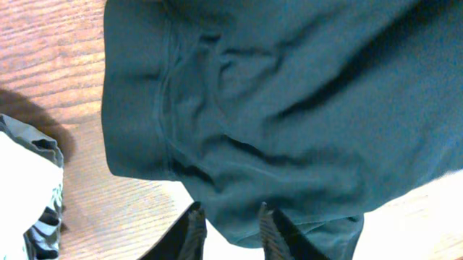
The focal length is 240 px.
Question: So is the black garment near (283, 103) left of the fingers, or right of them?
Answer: right

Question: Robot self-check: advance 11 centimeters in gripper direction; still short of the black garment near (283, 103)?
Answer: yes

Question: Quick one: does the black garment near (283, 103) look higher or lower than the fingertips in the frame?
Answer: higher

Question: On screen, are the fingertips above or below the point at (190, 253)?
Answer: above

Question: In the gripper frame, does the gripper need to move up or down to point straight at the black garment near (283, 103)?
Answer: down

